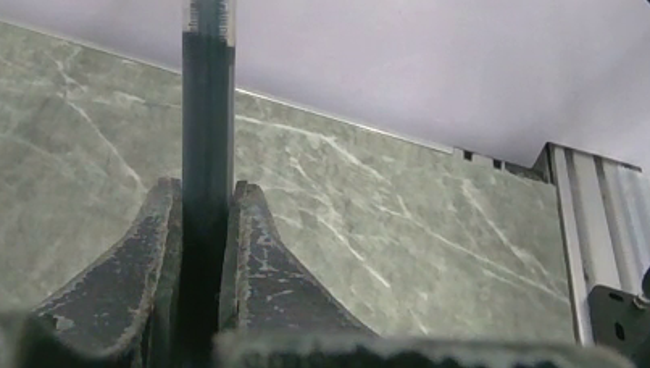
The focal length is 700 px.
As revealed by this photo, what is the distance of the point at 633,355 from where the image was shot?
0.493 metres

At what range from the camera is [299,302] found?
86 mm

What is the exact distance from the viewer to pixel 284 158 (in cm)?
62.1

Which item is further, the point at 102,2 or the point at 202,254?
the point at 102,2

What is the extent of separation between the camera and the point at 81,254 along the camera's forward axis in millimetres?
485

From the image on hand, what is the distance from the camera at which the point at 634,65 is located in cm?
66.1

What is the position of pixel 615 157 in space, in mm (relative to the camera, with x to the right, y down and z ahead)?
(285, -28, 725)

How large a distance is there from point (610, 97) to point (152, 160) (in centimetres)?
43.3

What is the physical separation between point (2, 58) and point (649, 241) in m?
0.614

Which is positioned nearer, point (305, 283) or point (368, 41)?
point (305, 283)

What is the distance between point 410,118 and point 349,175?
14.4cm

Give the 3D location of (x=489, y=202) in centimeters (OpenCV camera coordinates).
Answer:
(14.3, 1.5, 64.1)

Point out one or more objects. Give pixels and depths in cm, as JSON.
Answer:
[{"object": "dark-barrelled pen", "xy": [208, 49], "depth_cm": 11.9}]

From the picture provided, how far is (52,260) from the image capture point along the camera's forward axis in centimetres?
47.5

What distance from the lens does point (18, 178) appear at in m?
0.524

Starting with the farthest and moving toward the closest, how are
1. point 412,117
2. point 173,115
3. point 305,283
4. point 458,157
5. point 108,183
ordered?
1. point 412,117
2. point 458,157
3. point 173,115
4. point 108,183
5. point 305,283

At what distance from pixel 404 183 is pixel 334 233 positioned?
101mm

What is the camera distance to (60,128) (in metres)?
0.579
